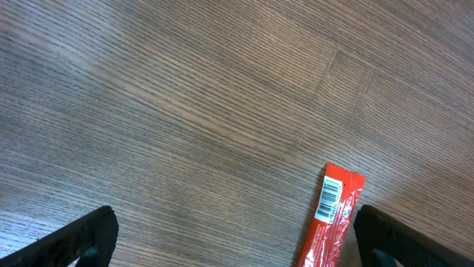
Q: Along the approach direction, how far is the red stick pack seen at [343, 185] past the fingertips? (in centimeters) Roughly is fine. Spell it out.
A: Eight centimetres
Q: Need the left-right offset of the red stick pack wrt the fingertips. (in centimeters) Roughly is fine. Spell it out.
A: Eight centimetres right
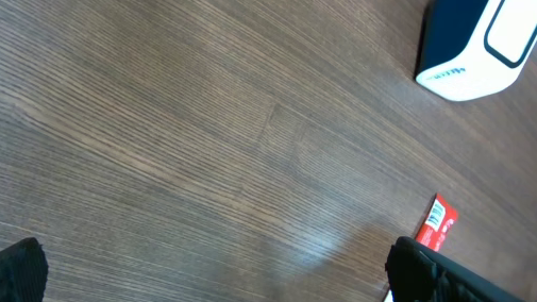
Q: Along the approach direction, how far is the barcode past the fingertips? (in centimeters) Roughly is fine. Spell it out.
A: Twenty-three centimetres
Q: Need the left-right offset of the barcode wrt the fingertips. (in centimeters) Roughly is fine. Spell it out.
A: Twenty-four centimetres right
